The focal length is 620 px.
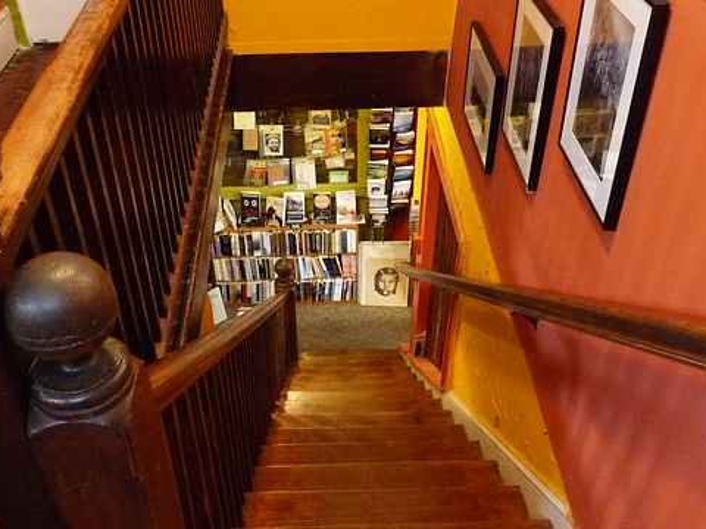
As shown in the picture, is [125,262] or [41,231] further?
[125,262]

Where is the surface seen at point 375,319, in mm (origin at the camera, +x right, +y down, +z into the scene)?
(250, 606, 6794)

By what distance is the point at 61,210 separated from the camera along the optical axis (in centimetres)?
120

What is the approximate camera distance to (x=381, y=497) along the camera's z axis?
2.20 metres

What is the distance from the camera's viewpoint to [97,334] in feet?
2.28

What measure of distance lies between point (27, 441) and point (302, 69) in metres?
3.23

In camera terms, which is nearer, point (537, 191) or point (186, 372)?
point (186, 372)

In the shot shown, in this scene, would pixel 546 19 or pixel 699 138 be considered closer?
pixel 699 138

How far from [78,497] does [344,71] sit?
3245mm

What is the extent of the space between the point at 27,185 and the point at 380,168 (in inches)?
214

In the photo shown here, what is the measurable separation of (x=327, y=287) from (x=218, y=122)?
4.14 meters

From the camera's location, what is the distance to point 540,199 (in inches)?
83.6

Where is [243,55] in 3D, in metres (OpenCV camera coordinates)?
(-0.65, -1.24, 3.63)

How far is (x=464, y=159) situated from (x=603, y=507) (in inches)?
85.7

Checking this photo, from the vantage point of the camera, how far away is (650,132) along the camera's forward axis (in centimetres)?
135

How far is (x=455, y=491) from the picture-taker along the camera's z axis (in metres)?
2.28

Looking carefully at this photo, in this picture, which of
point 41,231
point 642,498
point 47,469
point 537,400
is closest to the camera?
point 47,469

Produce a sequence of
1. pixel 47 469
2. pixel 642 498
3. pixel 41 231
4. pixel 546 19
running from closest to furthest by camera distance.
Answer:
pixel 47 469, pixel 41 231, pixel 642 498, pixel 546 19

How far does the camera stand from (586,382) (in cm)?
176

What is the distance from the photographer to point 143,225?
172 cm

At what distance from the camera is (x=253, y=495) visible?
2.19m

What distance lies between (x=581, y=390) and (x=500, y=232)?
103 centimetres

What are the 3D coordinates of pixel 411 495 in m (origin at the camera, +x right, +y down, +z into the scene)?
(0.21, 0.83, 2.22)
